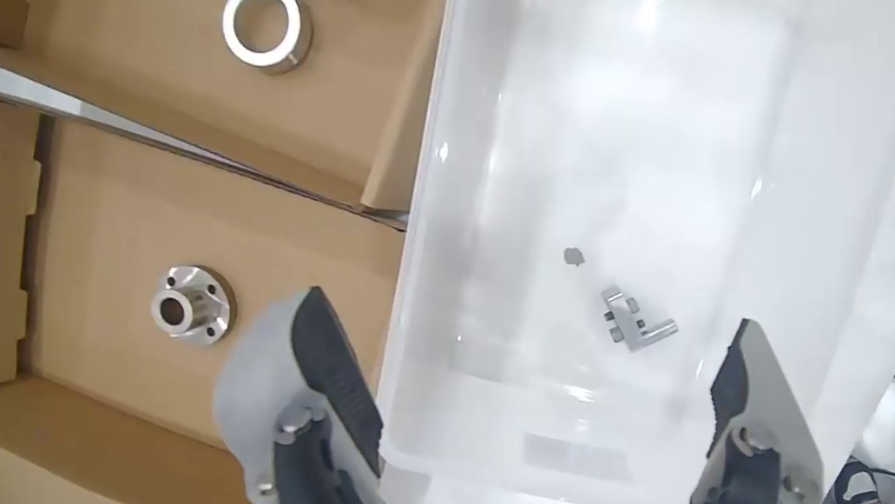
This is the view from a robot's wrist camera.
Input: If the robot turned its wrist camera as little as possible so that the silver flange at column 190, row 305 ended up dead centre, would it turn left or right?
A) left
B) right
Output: A
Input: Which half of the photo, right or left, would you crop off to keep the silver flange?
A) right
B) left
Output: A
